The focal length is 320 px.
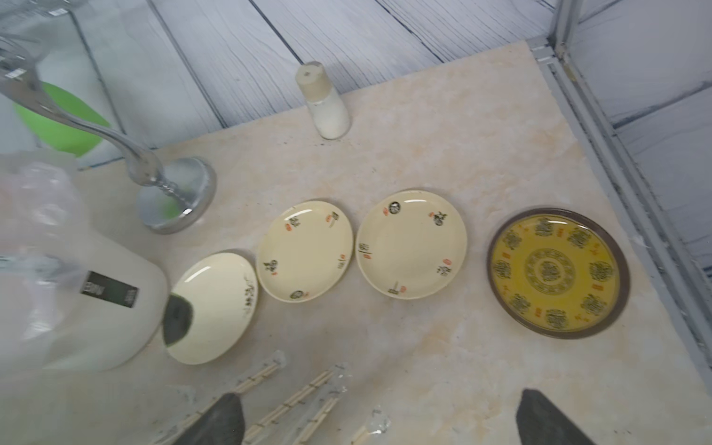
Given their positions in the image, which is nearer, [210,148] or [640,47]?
[640,47]

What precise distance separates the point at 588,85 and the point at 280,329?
0.567 metres

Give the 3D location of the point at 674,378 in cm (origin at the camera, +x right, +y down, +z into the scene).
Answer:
(31.2, 14.2, 28.5)

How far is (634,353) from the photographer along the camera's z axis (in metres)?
0.302

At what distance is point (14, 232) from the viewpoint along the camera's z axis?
32.4cm

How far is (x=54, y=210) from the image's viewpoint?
34.5 cm

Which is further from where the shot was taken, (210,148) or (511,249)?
(210,148)

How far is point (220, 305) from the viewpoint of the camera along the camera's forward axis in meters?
0.472

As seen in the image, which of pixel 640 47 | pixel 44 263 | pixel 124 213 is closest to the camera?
pixel 44 263

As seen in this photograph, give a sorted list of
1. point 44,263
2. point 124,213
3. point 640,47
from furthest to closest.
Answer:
point 124,213 → point 640,47 → point 44,263

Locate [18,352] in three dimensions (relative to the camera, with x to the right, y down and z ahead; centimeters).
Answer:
(-32.7, 11.7, 34.0)

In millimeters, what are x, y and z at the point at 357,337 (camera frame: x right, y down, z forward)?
(4, 134, 399)

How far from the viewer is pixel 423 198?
0.444m

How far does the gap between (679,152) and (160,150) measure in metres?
0.872

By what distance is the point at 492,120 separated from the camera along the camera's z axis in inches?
18.73

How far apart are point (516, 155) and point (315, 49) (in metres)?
0.384

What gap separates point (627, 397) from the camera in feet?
0.953

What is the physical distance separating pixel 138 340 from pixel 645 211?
0.687 metres

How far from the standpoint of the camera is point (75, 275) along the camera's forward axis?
344 mm

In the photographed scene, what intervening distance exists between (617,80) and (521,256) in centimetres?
29.4

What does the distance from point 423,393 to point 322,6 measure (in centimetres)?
53.8

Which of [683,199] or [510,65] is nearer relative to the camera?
[683,199]

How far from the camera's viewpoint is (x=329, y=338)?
0.410 meters
